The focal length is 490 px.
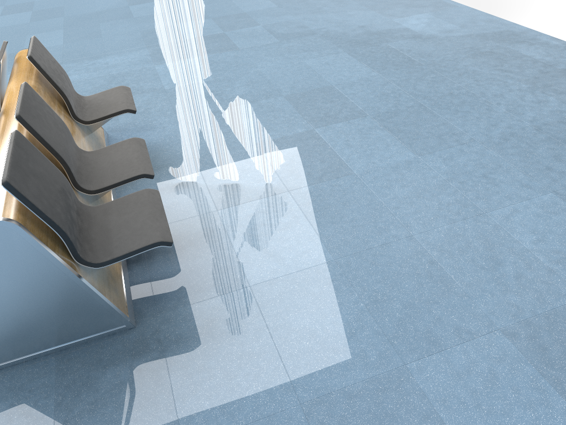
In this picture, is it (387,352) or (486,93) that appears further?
(486,93)

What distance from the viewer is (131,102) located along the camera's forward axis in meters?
3.69

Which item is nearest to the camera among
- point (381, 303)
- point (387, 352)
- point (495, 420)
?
point (495, 420)

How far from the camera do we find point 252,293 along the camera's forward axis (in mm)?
2557

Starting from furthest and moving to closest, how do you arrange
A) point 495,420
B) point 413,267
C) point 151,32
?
point 151,32 > point 413,267 > point 495,420

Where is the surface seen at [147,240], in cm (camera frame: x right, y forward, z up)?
(-64, 232, -13)

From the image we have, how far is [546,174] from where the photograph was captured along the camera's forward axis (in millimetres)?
3206

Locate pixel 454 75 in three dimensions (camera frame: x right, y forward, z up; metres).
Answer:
(1.60, 4.59, 1.28)

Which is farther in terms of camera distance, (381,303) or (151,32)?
(151,32)

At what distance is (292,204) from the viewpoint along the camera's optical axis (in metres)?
3.16

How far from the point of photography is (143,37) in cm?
631

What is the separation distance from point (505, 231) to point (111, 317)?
85.4 inches

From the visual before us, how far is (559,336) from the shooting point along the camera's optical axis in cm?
220

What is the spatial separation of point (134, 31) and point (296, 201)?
15.0 ft

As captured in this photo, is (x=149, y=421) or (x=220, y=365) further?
(x=220, y=365)

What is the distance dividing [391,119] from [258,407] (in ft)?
8.82

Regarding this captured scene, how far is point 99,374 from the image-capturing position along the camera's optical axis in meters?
2.23

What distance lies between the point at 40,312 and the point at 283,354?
1.11 m

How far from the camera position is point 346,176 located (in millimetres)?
3363

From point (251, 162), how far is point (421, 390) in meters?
2.08

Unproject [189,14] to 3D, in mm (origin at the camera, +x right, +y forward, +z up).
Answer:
(-527, 2755, 1114)

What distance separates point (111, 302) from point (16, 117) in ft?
3.36

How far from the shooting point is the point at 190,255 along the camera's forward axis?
9.29 ft
